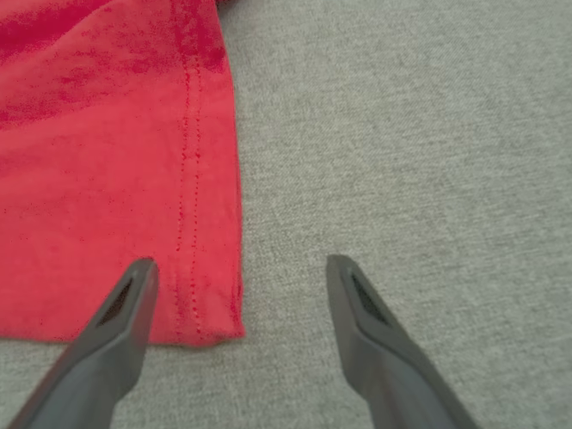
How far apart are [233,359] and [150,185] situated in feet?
0.200

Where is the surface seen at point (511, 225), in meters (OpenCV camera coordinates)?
(0.062, 0.003, 0.128)

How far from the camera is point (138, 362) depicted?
8.3 centimetres

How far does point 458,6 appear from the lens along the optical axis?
0.190 m

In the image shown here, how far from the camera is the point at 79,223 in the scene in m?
0.124

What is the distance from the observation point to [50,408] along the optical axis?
60 millimetres

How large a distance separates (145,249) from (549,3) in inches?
7.49

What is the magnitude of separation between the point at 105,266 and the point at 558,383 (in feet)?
0.394

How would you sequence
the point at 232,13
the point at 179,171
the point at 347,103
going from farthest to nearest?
the point at 232,13
the point at 347,103
the point at 179,171

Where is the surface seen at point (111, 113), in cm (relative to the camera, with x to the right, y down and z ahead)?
(-6.3, -3.7, 14.8)

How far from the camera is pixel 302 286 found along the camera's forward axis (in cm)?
11.7

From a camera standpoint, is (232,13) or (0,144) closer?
(0,144)

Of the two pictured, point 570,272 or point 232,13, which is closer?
point 570,272

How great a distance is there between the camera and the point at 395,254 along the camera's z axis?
0.123m

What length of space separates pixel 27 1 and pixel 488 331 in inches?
8.26

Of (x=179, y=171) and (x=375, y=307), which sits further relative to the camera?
(x=179, y=171)

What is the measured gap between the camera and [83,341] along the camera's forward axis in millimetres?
75

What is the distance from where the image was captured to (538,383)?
0.108 meters

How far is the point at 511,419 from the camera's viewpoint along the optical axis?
0.340 ft

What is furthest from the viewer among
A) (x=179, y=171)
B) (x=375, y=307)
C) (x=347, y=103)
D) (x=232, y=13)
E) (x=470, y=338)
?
(x=232, y=13)

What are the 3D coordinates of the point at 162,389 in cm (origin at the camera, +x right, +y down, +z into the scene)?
(-3.1, 4.4, 10.2)

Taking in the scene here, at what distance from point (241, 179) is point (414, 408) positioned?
0.282 feet

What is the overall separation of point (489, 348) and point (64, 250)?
0.390ft
